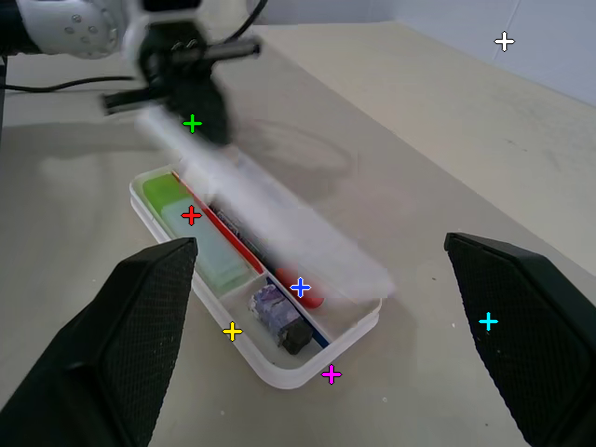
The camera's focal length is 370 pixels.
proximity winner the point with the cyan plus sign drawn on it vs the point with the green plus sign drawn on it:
the point with the cyan plus sign drawn on it
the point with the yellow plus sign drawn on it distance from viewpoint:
0.199 m
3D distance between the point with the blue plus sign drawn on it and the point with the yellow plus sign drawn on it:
0.054 m
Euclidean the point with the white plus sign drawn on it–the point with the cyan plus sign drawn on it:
0.793 m
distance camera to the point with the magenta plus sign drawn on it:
0.198 m
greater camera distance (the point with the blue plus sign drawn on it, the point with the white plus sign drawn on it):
the point with the white plus sign drawn on it
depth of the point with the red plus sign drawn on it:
0.254 m
